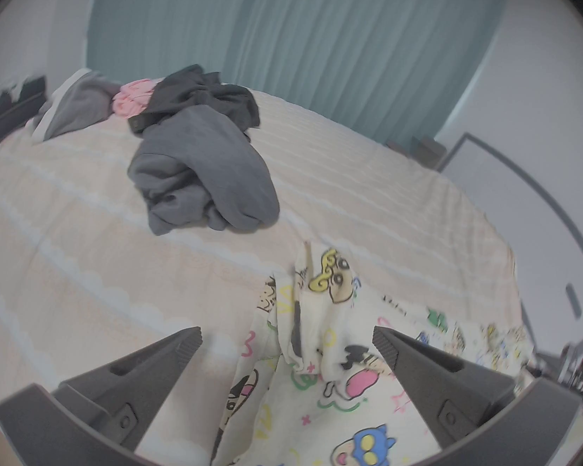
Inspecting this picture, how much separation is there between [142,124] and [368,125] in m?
1.597

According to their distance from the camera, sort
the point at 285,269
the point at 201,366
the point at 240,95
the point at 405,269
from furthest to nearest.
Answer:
1. the point at 240,95
2. the point at 405,269
3. the point at 285,269
4. the point at 201,366

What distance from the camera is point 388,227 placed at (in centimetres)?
31.2

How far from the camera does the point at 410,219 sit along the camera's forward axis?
38.9 cm

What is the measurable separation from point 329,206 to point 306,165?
129mm

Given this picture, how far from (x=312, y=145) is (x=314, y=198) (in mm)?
274

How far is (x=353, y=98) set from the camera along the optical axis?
1191 mm

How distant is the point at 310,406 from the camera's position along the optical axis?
0.093m

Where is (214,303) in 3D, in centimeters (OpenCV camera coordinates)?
(-6.0, 5.4, 12.9)

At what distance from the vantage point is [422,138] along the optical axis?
1.352 metres

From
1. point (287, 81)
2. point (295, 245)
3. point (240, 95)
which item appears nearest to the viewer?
point (295, 245)

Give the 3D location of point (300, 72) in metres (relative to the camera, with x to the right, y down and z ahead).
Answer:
(0.073, -1.165, 1.072)

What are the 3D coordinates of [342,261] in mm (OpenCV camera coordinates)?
(38, 21, 131)

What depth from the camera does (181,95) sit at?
0.232 metres

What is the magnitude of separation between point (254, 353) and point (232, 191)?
13.2cm

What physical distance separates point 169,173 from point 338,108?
5.026 ft

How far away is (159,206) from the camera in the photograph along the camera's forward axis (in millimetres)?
144

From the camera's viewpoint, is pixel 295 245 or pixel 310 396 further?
pixel 295 245

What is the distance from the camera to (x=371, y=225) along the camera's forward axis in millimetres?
291

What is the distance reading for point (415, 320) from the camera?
0.520ft

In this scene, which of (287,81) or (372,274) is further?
(287,81)

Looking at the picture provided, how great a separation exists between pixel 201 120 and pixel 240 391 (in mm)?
240

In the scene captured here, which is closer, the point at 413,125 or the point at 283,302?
the point at 283,302
